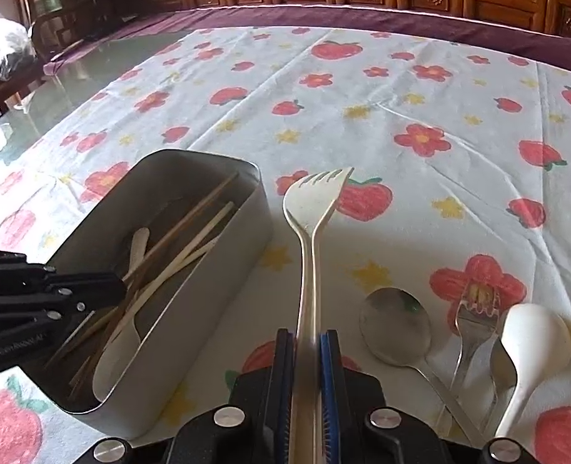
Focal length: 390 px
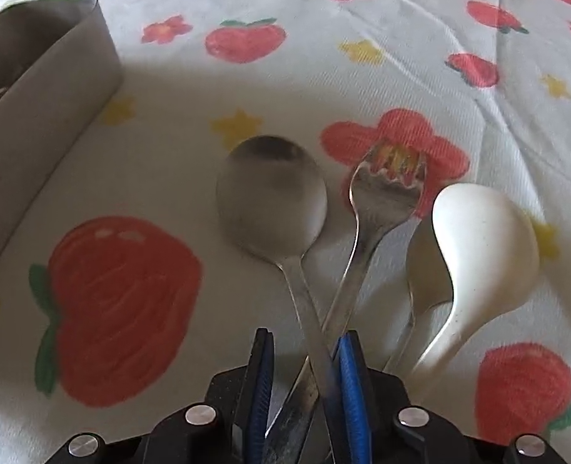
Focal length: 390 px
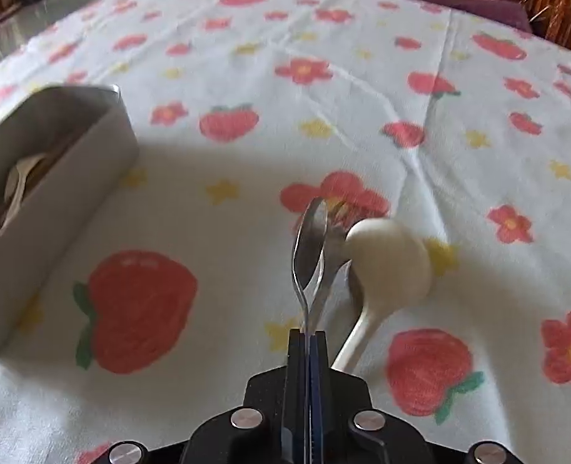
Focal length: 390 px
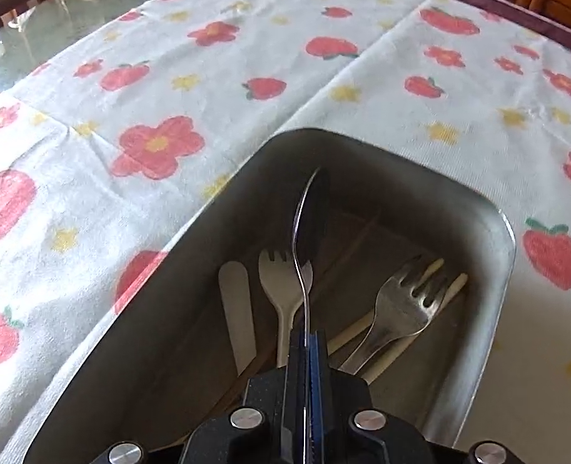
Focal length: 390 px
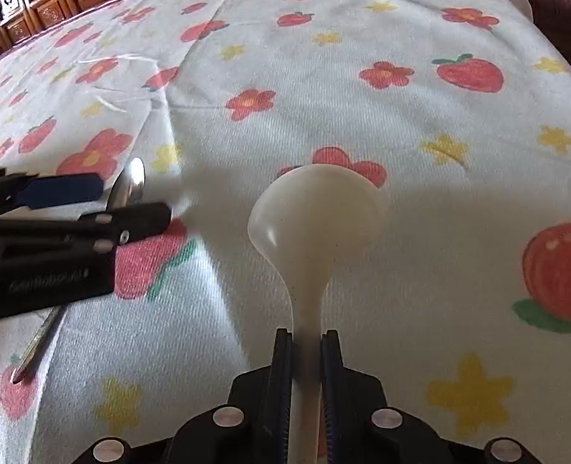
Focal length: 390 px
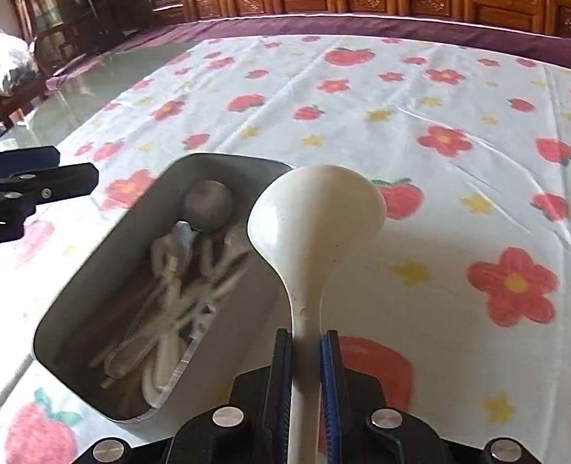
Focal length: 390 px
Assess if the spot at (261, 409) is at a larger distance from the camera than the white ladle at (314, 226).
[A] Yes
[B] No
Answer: B
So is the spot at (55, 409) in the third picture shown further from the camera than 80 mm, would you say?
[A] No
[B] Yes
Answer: B
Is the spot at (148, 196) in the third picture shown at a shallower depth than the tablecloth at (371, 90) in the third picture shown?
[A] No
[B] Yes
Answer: B
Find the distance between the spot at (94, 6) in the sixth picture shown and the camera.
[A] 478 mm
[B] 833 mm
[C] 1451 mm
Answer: C
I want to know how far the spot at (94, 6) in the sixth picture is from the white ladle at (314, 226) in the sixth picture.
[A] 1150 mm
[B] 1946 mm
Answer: B
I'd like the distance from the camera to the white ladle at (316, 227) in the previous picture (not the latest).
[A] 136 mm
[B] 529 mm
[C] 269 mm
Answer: A
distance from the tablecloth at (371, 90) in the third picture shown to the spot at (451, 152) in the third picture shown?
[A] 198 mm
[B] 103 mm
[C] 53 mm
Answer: B
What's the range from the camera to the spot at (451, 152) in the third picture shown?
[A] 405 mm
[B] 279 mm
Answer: B
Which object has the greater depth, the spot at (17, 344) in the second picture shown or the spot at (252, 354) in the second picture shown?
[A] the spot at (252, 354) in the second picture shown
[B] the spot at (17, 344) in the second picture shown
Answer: B
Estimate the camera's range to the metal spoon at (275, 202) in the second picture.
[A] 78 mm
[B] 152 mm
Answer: B
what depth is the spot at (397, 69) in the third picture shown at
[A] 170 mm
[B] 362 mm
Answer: B
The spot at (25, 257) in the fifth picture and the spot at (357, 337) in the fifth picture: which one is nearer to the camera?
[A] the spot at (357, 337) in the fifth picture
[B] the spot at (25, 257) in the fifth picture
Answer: B
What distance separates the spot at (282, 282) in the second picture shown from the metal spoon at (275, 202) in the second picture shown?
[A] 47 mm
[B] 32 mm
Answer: B
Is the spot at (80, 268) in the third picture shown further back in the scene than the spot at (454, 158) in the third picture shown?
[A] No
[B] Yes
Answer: A
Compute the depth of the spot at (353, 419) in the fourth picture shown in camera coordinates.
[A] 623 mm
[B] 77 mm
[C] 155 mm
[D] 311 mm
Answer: B
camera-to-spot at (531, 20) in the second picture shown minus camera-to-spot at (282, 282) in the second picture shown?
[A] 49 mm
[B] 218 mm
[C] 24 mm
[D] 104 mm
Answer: D
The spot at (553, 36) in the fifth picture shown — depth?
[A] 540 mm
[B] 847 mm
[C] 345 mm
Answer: A
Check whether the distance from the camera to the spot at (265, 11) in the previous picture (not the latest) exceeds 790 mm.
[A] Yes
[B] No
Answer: B
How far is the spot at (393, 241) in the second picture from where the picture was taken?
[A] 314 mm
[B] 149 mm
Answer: B
